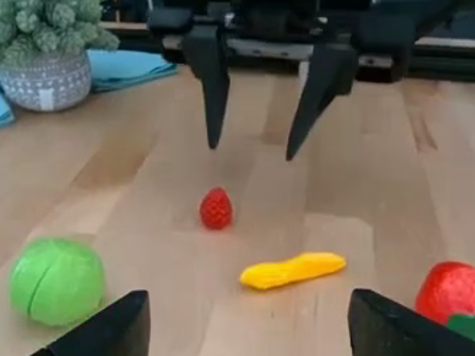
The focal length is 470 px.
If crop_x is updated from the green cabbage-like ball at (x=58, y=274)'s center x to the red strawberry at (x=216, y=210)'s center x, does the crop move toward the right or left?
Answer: Right
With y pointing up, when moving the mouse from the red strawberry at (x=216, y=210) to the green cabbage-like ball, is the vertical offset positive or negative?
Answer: Negative
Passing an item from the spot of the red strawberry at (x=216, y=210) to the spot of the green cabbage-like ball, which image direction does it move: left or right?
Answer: Left
